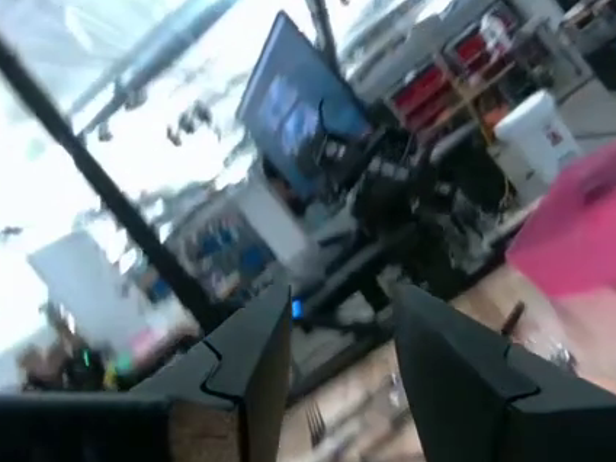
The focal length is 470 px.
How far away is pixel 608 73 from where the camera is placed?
4351 millimetres

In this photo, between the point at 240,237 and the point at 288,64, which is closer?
the point at 288,64

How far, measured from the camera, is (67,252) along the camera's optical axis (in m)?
3.947

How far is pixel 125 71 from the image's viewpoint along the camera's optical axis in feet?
12.315

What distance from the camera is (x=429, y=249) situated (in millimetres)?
750

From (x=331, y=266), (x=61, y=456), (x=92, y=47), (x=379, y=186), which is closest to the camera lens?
(x=61, y=456)

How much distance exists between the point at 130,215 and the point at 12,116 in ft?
11.270

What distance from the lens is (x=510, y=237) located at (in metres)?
0.757

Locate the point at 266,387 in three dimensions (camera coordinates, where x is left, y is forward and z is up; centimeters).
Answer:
(0.7, 7.9, -2.6)

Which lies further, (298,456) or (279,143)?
(279,143)

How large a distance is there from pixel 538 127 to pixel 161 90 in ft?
10.072

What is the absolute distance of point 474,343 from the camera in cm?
7.6

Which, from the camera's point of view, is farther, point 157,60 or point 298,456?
point 157,60

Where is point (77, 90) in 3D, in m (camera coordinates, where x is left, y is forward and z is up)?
(1.826, 3.652, 1.110)

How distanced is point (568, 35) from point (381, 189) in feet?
16.815

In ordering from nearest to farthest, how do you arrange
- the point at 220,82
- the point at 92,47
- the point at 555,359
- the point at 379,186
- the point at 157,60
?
the point at 555,359
the point at 379,186
the point at 92,47
the point at 157,60
the point at 220,82

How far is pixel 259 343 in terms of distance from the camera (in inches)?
2.94

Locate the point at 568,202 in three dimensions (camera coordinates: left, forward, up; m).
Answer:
(-0.368, 0.669, 0.040)

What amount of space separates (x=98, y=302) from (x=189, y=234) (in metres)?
1.005

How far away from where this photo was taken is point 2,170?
12.490 feet

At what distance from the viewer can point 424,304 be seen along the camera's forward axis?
0.303 feet

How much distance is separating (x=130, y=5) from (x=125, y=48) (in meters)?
0.361

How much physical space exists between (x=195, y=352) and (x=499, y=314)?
58.9 centimetres
